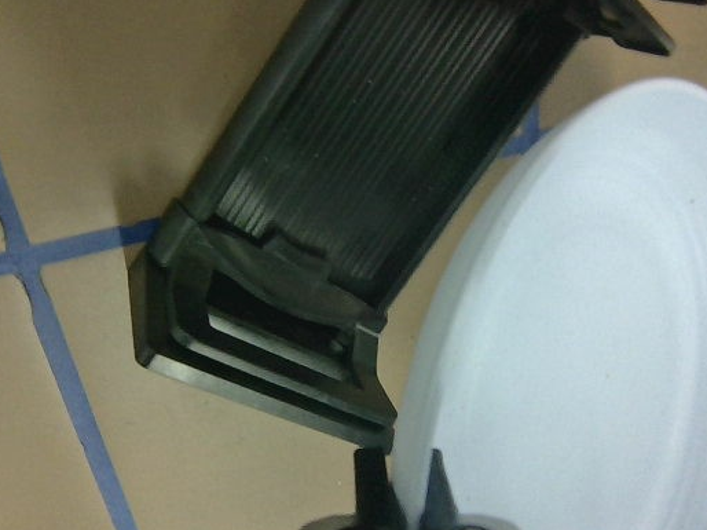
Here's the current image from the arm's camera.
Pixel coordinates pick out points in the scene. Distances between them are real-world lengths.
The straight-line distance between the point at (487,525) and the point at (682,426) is 5.4 in.
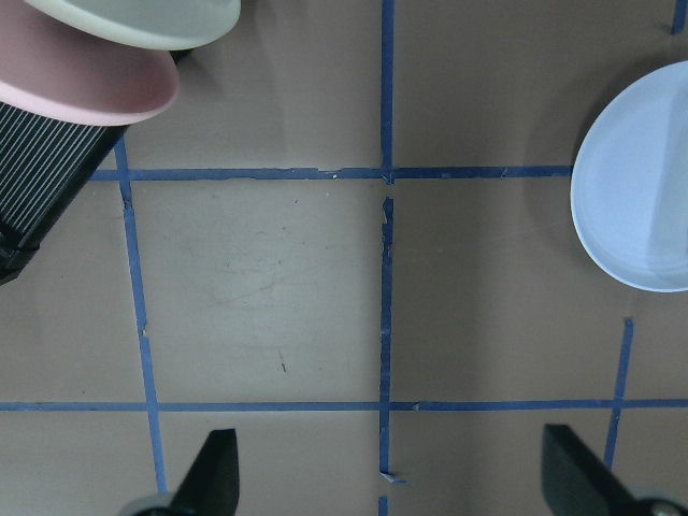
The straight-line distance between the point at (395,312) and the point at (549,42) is 10.8 in.
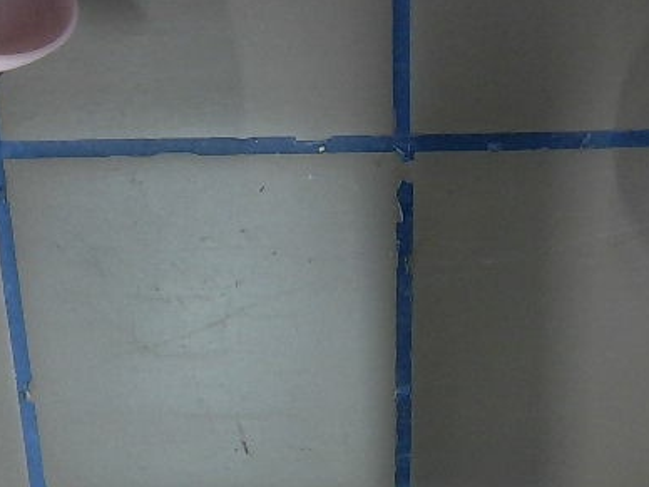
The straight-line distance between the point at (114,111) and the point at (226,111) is 2.5 in.
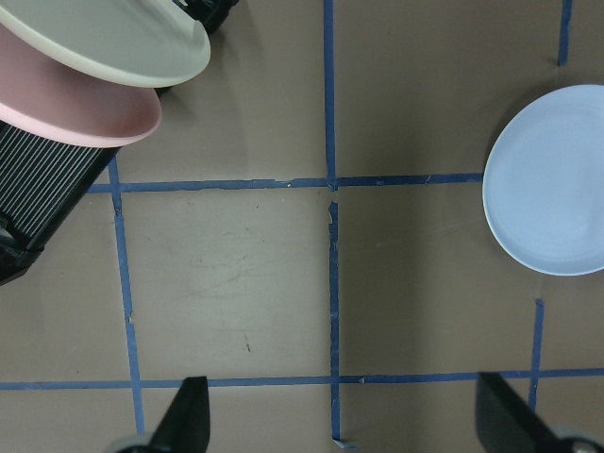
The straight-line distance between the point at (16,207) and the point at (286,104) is 12.2 in.
